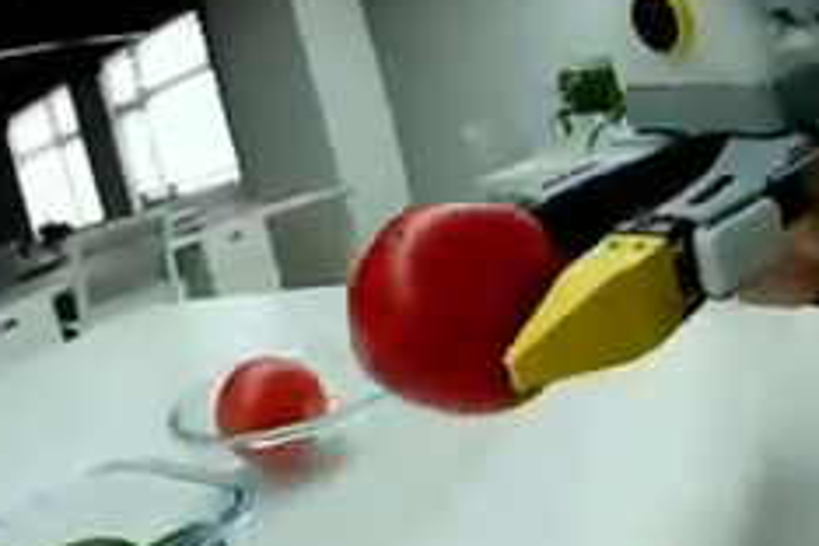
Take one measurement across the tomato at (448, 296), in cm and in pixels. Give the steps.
Physical size ≈ 5.8 cm
Endpoints: (413, 401), (479, 205)
Apparent size = √((479 − 413)² + (401 − 205)²) = 207 px
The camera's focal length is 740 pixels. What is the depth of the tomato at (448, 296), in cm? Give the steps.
Distance = focal length × physical size ÷ apparent size = 740 × 5.8 ÷ 207 = 20.7 cm
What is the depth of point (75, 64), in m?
4.629
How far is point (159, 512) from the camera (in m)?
0.391
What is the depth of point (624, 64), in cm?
24.2
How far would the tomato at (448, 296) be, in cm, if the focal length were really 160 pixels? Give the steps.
Distance = focal length × physical size ÷ apparent size = 160 × 5.8 ÷ 207 = 4.5 cm
